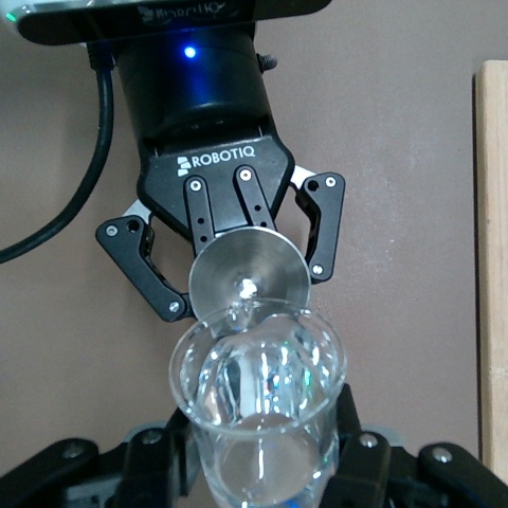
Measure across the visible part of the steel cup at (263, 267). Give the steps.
Physical size ≈ 4.8 cm
Endpoints: (190, 276), (305, 262)
Apparent size = √((305 − 190)² + (276 − 262)²) = 116 px
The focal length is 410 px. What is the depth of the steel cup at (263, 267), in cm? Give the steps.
Distance = focal length × physical size ÷ apparent size = 410 × 4.8 ÷ 116 = 17.0 cm
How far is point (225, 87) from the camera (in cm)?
18.8
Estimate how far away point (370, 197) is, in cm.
32.1
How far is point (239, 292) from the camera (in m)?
0.177
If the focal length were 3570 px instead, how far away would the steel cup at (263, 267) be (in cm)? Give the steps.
Distance = focal length × physical size ÷ apparent size = 3570 × 4.8 ÷ 116 = 147.7 cm
